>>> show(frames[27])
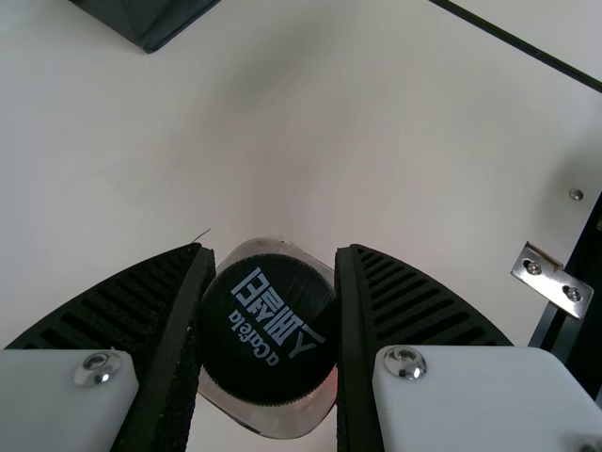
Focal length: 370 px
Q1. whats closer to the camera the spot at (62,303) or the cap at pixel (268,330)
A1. cap at pixel (268,330)

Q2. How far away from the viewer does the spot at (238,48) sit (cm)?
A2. 40.2

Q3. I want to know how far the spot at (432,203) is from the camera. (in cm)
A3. 35.0

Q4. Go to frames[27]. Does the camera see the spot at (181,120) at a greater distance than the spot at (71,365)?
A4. yes

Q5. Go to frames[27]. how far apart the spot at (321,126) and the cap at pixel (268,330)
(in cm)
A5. 30.4

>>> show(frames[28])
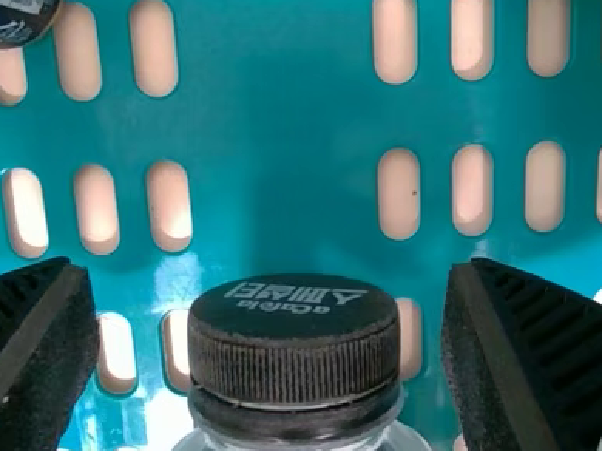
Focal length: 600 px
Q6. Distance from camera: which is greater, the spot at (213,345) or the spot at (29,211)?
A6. spot at (29,211)

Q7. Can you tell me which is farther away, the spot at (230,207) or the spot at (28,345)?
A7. spot at (230,207)

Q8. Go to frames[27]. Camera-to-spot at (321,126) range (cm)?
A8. 37.3

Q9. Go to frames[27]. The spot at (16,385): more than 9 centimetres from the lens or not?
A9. no

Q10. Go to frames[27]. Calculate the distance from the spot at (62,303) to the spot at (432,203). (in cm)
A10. 33.5

